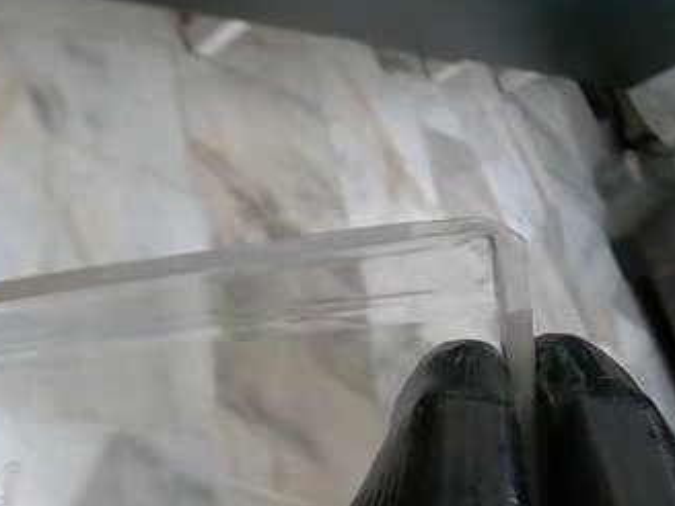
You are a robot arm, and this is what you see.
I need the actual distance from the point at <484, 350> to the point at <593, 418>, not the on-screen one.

1.9 centimeters

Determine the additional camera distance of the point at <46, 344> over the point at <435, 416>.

8.9 centimeters

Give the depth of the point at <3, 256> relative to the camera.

88.5 centimeters

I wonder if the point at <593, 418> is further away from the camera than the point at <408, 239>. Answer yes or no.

no

